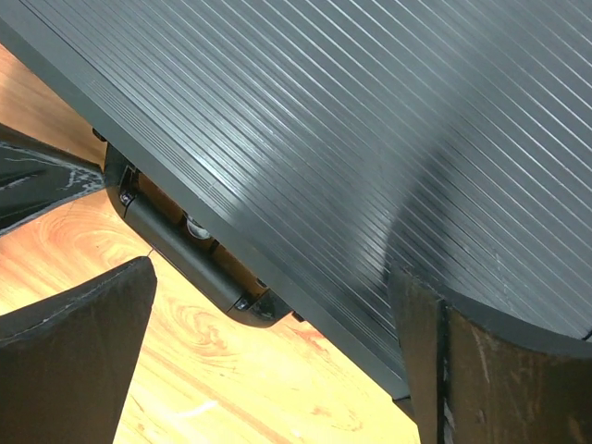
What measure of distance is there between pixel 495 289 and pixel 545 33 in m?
0.092

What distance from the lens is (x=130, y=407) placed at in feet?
0.926

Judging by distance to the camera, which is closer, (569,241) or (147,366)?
(569,241)

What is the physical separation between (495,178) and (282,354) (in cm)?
17.8

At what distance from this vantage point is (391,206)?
150 millimetres

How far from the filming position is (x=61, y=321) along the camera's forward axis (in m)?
0.088

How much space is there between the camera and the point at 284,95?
148mm

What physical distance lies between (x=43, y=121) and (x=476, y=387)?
29.5 centimetres

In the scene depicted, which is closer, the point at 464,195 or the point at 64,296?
the point at 64,296

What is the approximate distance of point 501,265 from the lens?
148 millimetres

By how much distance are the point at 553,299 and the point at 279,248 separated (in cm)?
10.3

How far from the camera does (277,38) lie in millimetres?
145

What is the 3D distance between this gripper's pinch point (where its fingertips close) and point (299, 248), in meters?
0.014

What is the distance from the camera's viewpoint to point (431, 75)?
14.2 cm

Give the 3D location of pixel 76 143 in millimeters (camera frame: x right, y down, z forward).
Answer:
(-148, -53, 262)

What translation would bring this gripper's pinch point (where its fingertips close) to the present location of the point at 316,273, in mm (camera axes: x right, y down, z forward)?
(18, 3, 6)

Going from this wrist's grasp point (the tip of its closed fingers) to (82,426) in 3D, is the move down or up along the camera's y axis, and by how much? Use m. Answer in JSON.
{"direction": "down", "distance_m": 0.034}

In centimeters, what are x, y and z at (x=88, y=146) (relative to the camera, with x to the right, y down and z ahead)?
(-13.9, -5.1, 26.1)

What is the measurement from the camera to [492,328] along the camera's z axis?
0.082m

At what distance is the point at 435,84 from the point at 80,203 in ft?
0.774

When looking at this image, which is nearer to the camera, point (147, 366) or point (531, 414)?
point (531, 414)

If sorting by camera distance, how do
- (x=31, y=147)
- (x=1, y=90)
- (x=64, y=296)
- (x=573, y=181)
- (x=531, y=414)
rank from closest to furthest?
1. (x=531, y=414)
2. (x=64, y=296)
3. (x=573, y=181)
4. (x=31, y=147)
5. (x=1, y=90)

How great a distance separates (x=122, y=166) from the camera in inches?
8.58

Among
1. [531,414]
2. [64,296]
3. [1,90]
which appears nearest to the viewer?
[531,414]

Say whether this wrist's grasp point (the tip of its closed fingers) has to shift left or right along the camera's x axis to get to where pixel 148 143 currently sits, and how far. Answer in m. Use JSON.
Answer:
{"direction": "left", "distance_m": 0.048}

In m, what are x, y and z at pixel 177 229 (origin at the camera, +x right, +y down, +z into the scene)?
(-0.072, 0.005, 0.239)
